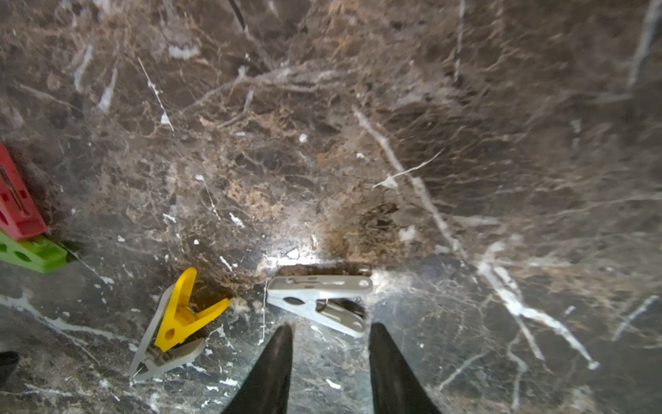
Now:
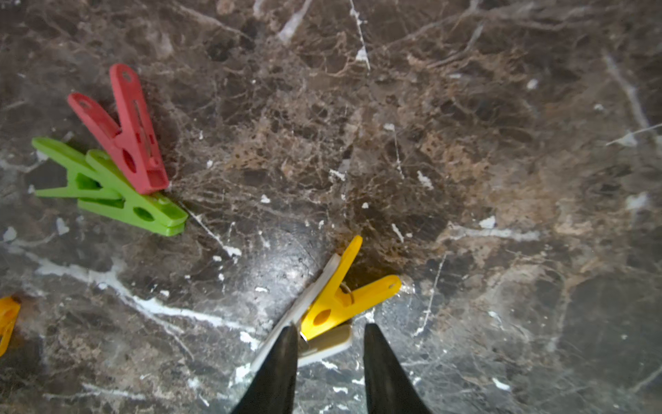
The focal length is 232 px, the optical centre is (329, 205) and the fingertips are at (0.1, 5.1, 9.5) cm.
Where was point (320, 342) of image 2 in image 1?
[177, 353]
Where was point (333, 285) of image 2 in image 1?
[171, 309]
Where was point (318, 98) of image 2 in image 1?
[140, 156]
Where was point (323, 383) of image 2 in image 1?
[199, 383]
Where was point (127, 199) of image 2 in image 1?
[7, 245]
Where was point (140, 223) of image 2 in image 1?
[21, 263]
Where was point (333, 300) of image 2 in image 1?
[174, 321]
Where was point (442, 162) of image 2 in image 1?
[247, 205]
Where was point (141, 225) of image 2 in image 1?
[22, 265]
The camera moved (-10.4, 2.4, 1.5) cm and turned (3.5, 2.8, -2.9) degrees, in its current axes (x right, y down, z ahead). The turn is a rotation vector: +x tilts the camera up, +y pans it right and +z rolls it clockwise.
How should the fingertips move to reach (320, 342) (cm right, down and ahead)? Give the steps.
Same point in image 1: (177, 353)
Lens distortion: small
Without the rotation = (177, 353) rotated by (-3.5, -2.8, 2.9) degrees = (145, 371)
Shift in x = 145 - 320 = -175 px
Pixels from centre = 145 - 329 = -184 px
Depth = (focal length * move right - pixels from centre * move ahead) / shift = (232 * (-10.4) - (-184) * 1.5) / (-175) = (-2412.8 - (-276)) / (-175) = -2136.8 / (-175) = 12.2 cm
Right of the camera ~ -0.5 cm
Down from the camera ~ 6.7 cm
From the fingertips = (right, down, depth) - fingertips = (-0.5, 6.7, 12.2) - (0.1, 5.1, 9.5) = (-0.6, 1.6, 2.7) cm
Would the fingertips close on that exact spot? no
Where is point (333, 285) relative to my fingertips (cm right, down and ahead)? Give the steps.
Same point in image 1: (171, 309)
Lens distortion: small
Without the rotation = (171, 309) rotated by (-3.5, -2.8, 2.9) degrees = (143, 322)
Shift in x = 143 - 333 = -190 px
Pixels from centre = 143 - 329 = -186 px
Depth = (focal length * move right - pixels from centre * move ahead) / shift = (232 * (-10.4) - (-186) * 1.5) / (-190) = (-2412.8 - (-279)) / (-190) = -2133.8 / (-190) = 11.2 cm
Right of the camera ~ 0.2 cm
Down from the camera ~ 3.6 cm
From the fingertips = (right, down, depth) - fingertips = (0.2, 3.6, 11.2) - (0.1, 5.1, 9.5) = (0.1, -1.5, 1.7) cm
Would the fingertips close on that exact spot? no
